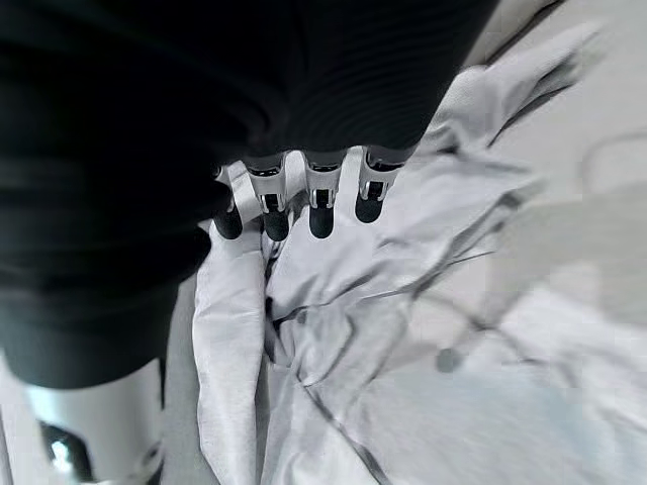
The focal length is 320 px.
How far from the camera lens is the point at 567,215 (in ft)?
0.737

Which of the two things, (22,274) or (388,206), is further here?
(388,206)

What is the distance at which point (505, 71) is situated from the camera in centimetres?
24.3

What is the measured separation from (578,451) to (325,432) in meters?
0.171

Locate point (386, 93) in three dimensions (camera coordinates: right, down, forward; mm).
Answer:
(17, -36, 71)

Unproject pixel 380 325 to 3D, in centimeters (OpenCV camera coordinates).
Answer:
(6.2, 5.9, 27.5)

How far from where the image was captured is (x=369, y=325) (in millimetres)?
281

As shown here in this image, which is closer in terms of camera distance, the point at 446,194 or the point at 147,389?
the point at 147,389

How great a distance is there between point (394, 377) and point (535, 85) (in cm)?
23.9

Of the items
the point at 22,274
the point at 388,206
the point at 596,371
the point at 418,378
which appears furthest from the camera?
the point at 388,206

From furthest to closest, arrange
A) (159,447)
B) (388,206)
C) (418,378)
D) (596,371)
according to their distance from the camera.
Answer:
(388,206) → (418,378) → (596,371) → (159,447)

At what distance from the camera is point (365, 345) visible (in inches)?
10.89

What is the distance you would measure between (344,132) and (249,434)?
0.767 feet

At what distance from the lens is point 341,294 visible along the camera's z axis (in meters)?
0.312

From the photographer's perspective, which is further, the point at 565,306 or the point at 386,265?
the point at 386,265

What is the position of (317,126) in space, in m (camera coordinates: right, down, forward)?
(0.002, -0.032, 0.078)

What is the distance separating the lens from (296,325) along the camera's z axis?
31.8cm

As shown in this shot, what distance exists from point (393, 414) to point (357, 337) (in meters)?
0.066

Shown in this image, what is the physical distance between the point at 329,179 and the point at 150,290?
105 millimetres

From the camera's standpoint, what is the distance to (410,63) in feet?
0.209

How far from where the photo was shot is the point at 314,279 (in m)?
0.338

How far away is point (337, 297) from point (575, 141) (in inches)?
8.59

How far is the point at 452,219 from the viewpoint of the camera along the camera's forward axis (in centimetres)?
27.5
